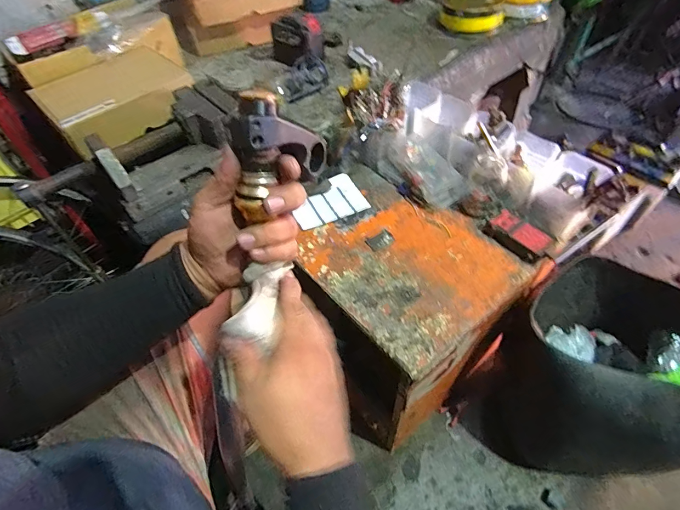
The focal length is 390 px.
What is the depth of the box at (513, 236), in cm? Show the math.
Opposite edges: (488, 219), (546, 254)
Physical span ~ 11.6 cm
Span in pixels = sqrt((546 - 488)**2 + (254 - 219)**2) = 68 px
Depth = focal length * physical span / span in pixels = 390 * 11.6 / 68 = 66.5 cm
